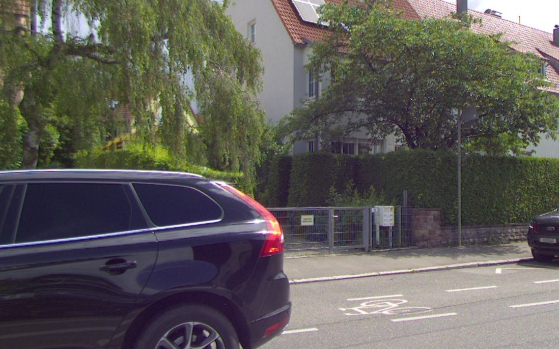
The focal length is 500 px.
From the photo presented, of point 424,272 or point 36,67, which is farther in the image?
point 36,67

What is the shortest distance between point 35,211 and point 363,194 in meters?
10.3

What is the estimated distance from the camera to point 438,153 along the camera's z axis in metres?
13.9

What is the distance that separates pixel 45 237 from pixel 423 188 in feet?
37.9

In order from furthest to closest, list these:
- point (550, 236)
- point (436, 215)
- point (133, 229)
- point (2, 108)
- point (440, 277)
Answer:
point (436, 215) > point (550, 236) > point (2, 108) > point (440, 277) > point (133, 229)

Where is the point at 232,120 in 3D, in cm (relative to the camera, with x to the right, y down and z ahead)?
(-97, -111, 1092)

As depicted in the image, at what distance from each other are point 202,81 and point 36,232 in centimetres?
769

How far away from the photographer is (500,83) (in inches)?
606

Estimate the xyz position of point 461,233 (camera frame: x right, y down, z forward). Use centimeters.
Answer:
(526, 164, 1395)

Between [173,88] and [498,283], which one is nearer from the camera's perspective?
[498,283]

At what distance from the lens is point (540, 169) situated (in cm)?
1601

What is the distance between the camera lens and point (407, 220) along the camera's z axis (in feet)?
44.7

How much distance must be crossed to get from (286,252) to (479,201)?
1225 centimetres

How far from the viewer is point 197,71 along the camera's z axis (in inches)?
442

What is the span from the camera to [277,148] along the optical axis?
18840 millimetres

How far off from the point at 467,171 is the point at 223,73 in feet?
26.1

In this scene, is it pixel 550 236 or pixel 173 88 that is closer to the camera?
pixel 173 88

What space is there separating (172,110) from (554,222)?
29.0ft

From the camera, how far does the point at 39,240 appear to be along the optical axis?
3341mm

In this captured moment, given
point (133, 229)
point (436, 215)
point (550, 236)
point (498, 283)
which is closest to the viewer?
point (133, 229)

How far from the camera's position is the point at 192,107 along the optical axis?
1188 centimetres

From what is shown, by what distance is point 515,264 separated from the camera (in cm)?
1079

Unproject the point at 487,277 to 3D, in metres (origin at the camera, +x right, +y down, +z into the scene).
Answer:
(3.97, 1.88, 9.11)
